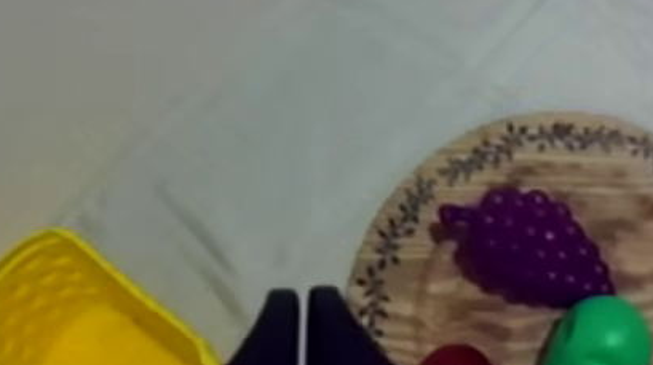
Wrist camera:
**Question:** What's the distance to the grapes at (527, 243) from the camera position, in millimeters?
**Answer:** 400

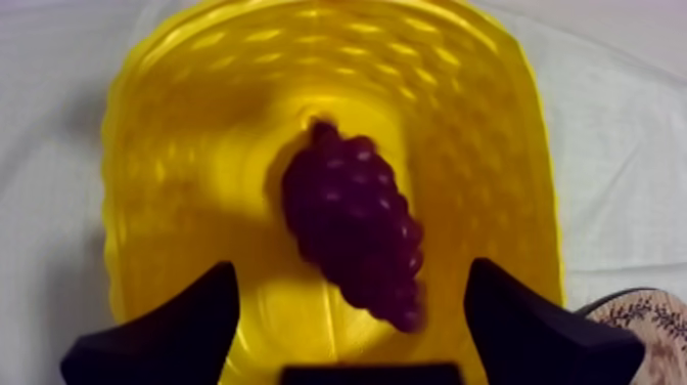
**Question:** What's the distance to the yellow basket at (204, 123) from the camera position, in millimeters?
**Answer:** 219

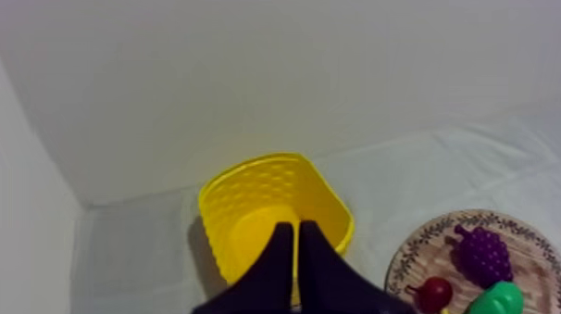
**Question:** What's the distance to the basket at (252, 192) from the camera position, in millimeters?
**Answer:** 624

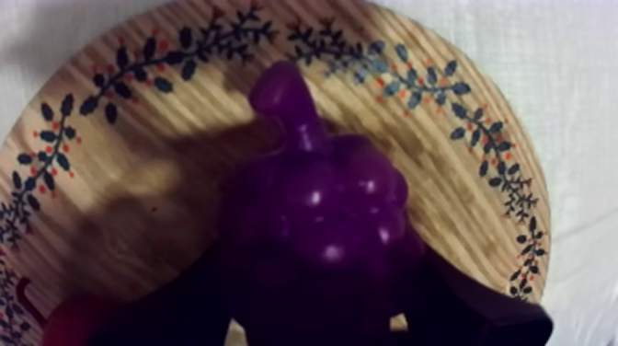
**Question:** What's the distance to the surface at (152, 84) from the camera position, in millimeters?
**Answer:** 122

